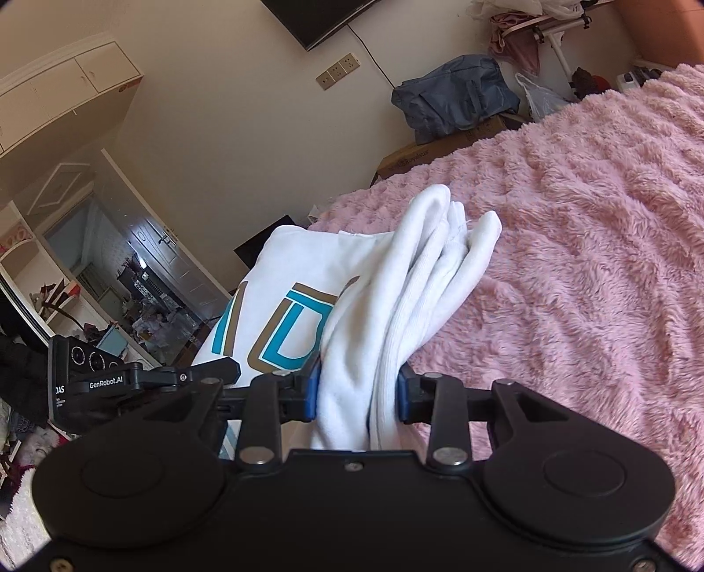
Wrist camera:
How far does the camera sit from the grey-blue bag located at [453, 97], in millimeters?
Roughly 1179 millimeters.
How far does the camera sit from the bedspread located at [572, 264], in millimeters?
Roughly 295 millimeters.
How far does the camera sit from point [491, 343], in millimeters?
Roughly 302 millimeters.
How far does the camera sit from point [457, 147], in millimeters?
Roughly 1303 millimeters.
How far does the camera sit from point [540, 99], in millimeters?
Roughly 1029 millimeters.
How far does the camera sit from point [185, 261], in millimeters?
Roughly 2660 millimeters.
